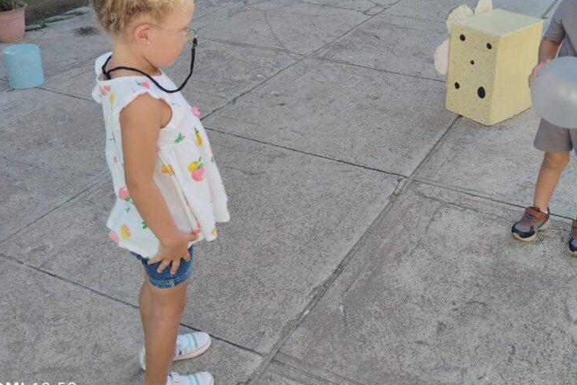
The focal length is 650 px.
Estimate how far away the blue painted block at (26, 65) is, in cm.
406.2
